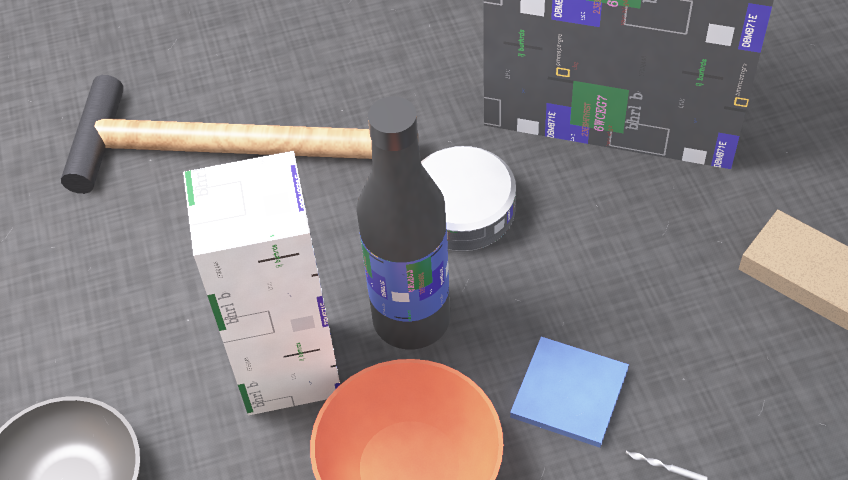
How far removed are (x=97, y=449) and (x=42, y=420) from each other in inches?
1.75

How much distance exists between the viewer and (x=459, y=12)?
1.131 m

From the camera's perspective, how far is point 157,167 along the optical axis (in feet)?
3.407

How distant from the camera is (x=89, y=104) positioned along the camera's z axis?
41.32 inches

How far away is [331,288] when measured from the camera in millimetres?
959

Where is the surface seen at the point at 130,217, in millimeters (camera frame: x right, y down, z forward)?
(-240, -18, 1009)

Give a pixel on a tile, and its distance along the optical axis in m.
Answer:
(569, 391), 0.889 m

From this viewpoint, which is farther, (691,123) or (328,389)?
(691,123)

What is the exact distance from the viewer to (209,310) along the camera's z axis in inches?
37.49

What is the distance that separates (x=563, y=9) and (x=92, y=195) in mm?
416

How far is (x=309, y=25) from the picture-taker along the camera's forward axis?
3.706ft

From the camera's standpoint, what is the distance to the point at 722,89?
0.940 m

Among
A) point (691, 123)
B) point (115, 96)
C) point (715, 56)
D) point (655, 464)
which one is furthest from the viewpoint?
point (115, 96)

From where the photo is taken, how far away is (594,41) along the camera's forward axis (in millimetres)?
936

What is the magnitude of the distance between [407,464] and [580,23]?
13.79 inches

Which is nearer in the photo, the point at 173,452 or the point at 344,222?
the point at 173,452

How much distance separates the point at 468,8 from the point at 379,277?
0.374 meters

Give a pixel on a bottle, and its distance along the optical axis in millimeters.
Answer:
(403,233), 808 millimeters

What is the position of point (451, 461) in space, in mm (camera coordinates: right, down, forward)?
(19, 155, 865)
